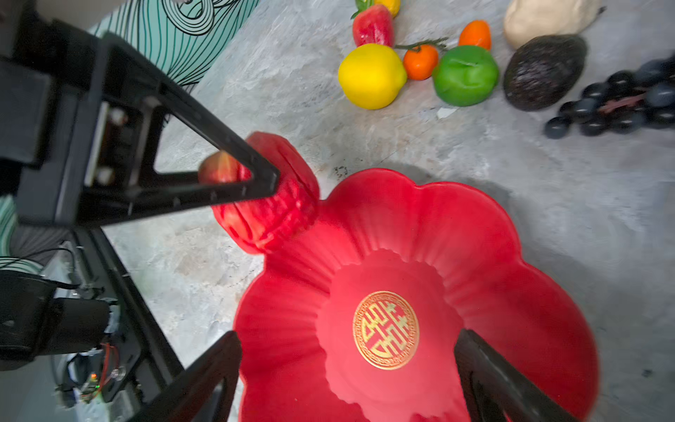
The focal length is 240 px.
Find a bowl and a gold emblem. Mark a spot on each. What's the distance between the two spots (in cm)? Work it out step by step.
Bowl: pixel (406, 267), depth ≈ 22.7 cm
Gold emblem: pixel (385, 327), depth ≈ 21.5 cm
Gap in the image plane ≈ 5.3 cm
Depth gap = 22.7 − 21.5 = 1.2 cm
Distance = √(gap in the image plane² + depth gap²) = √(5.3² + 1.2²) = 5.4 cm
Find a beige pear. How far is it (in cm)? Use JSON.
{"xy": [535, 18], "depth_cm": 22.2}
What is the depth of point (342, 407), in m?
0.202
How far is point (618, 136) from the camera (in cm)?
20.4
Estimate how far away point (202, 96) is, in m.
0.517
